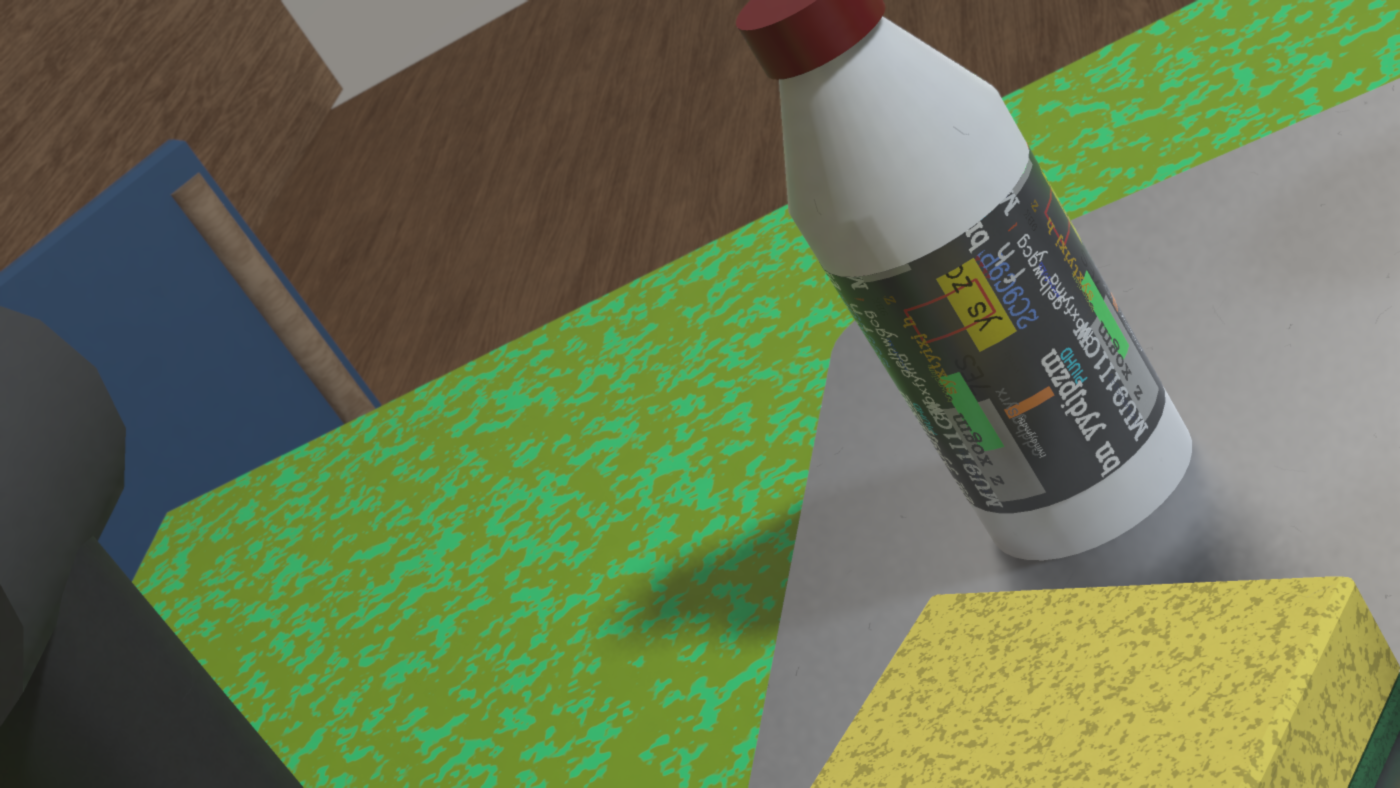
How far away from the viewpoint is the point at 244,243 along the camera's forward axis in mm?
1751

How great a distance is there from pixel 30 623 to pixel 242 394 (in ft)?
4.577

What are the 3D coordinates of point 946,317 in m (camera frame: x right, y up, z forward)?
(0.054, 0.017, 0.504)

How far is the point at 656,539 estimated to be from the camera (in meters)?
0.655

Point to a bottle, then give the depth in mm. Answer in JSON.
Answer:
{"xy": [967, 279], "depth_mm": 499}

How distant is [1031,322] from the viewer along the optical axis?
506mm

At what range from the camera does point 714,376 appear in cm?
72.3

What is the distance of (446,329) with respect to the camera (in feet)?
12.131

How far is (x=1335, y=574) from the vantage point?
47.6cm

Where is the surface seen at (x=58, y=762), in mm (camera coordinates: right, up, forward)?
(-119, -68, 424)

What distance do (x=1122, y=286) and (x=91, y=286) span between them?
122.2cm

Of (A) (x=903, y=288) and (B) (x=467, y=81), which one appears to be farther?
(B) (x=467, y=81)

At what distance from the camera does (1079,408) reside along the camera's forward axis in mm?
516

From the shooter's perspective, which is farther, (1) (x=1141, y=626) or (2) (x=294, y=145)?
(2) (x=294, y=145)

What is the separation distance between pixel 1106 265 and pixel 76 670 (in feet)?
1.068

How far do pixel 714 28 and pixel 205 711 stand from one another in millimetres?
3852

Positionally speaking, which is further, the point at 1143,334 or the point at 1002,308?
the point at 1143,334

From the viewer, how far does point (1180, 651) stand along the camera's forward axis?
43.0 centimetres
